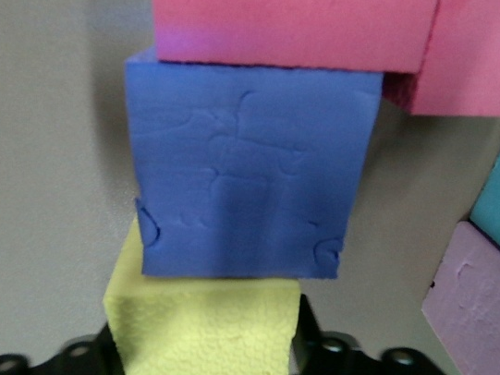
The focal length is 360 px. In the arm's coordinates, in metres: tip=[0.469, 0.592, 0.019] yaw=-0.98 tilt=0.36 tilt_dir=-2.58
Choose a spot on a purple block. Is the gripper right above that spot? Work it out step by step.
Purple block: pixel (483, 319)
Going straight down, the gripper lands at: (218, 273)
Offset right in the image ~ 0.116 m
Offset up in the image ~ 0.003 m
Image right, in the arm's axes = (cos(yaw), sin(yaw)) = (cos(-0.98), sin(-0.98)) = (0.557, -0.830)
Image up, in the arm's axes = (-sin(yaw), cos(yaw)) = (0.830, 0.557)
Move = offset right * image right + offset up * image up = 0.116 * (0.557, -0.830) + 0.003 * (0.830, 0.557) = (0.067, -0.095) m
New position = tip + move = (0.469, 0.592) + (0.067, -0.095) = (0.536, 0.497) m
Distance to move = sqrt(0.067**2 + (-0.095)**2) = 0.116 m
Lined up (within 0.02 m)? 0.116 >= 0.02, so no
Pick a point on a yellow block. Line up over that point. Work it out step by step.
Yellow block: pixel (205, 336)
Going straight down, the gripper lands at: (218, 273)
Offset right in the image ~ 0.000 m
Offset up in the image ~ 0.030 m, after correcting for the viewing angle (in raw pixels, the point is below the landing spot)
Image right, in the arm's axes = (cos(yaw), sin(yaw)) = (cos(-0.98), sin(-0.98)) = (0.557, -0.830)
Image up, in the arm's axes = (-sin(yaw), cos(yaw)) = (0.830, 0.557)
Move = offset right * image right + offset up * image up = 0.000 * (0.557, -0.830) + 0.030 * (0.830, 0.557) = (0.025, 0.017) m
New position = tip + move = (0.469, 0.592) + (0.025, 0.017) = (0.494, 0.609) m
Distance to move = sqrt(0.025**2 + 0.017**2) = 0.030 m
Already lined up (within 0.02 m)? 0.030 >= 0.02, so no
